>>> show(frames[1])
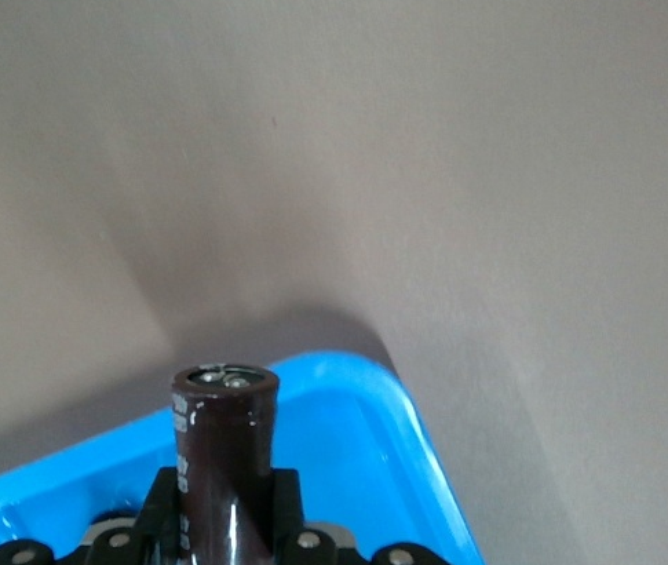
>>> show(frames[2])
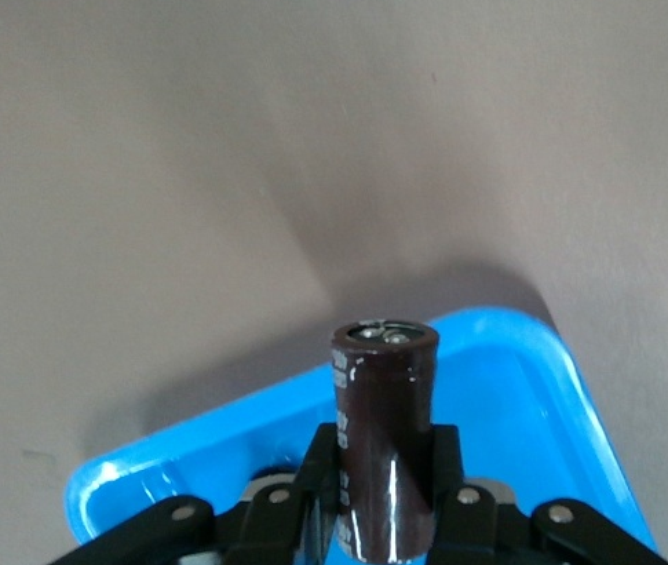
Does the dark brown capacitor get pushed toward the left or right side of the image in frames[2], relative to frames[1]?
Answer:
right
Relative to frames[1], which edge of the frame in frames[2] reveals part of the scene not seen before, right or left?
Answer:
left
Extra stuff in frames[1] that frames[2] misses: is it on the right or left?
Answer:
right
